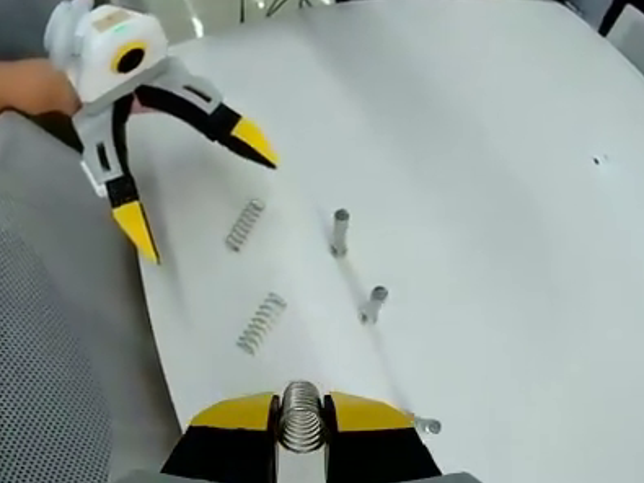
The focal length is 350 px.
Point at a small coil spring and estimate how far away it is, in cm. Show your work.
Pixel: (242, 227)
Edge pixels: (230, 249), (258, 199)
Apparent size = √((258 − 230)² + (249 − 199)²) = 57 px
Real size ≈ 5.6 cm
Depth = focal length × real size ÷ apparent size = 350 × 5.6 ÷ 57 = 34.4 cm
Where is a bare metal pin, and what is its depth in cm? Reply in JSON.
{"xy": [339, 227], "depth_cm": 26.1}
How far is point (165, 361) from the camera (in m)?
0.269
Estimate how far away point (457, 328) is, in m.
0.263
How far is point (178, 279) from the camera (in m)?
0.303
